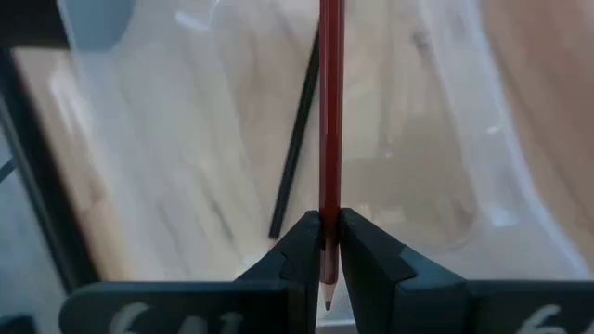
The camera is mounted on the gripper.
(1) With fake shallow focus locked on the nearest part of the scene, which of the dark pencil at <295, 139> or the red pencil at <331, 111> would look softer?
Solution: the dark pencil
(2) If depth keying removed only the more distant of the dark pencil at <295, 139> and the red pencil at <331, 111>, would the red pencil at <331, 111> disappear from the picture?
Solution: no
